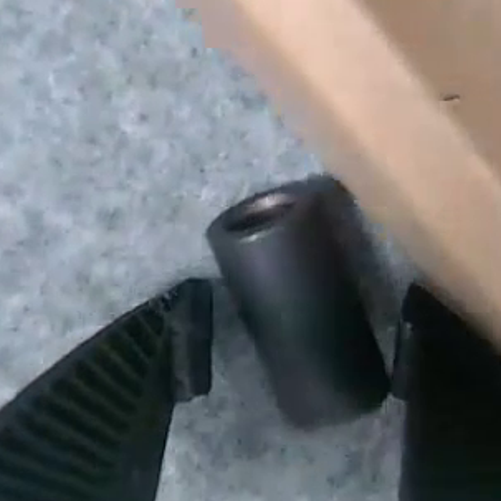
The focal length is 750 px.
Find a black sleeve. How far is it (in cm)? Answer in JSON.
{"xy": [296, 313], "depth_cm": 11.1}
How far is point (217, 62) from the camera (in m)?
0.113
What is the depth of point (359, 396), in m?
0.115
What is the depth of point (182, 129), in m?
0.115
